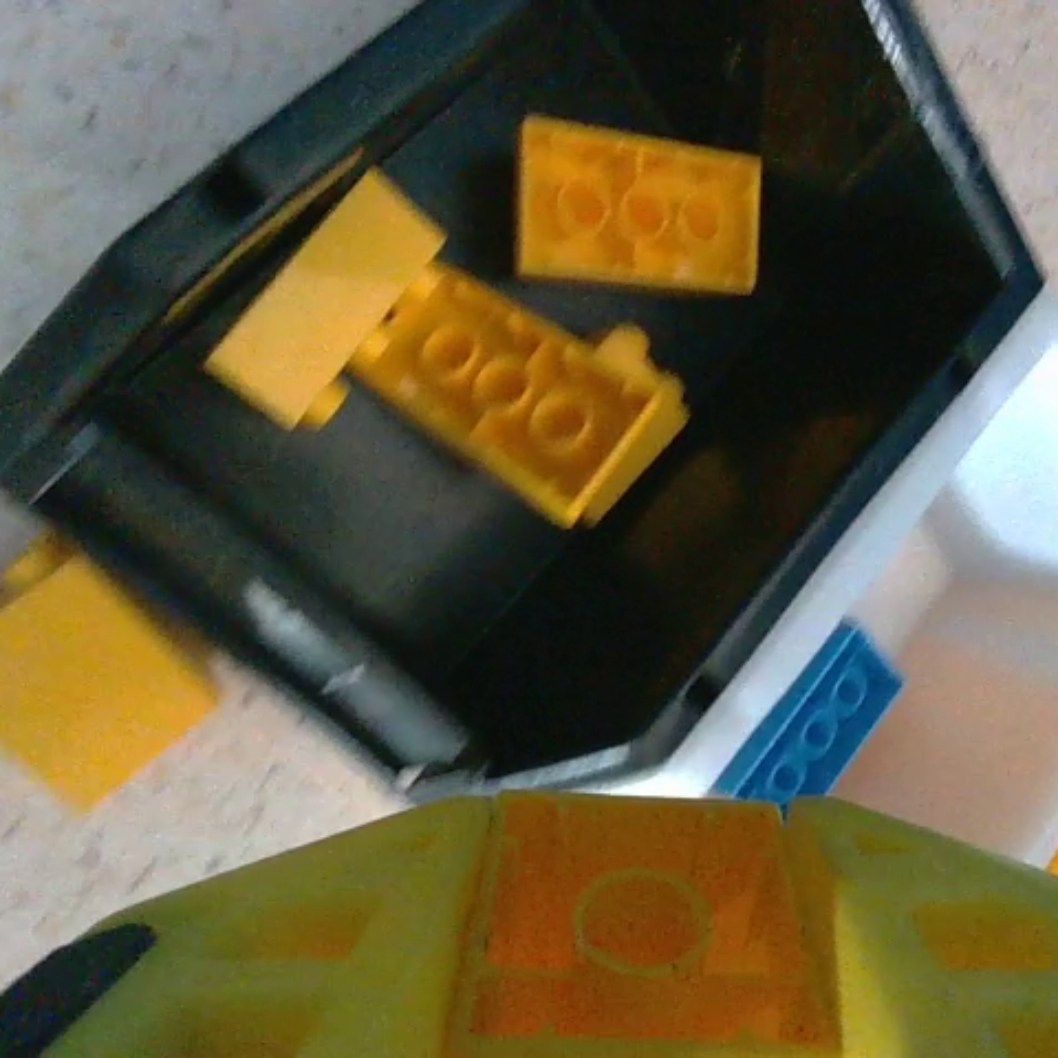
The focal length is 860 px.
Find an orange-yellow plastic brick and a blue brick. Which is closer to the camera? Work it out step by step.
Orange-yellow plastic brick: at (640, 210), depth ≈ 20.2 cm
Blue brick: at (801, 748), depth ≈ 24.8 cm
Compare the depths: 20.2 < 24.8
Answer: orange-yellow plastic brick
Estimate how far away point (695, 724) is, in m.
0.16
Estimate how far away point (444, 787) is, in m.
0.18
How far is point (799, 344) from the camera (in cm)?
22.5
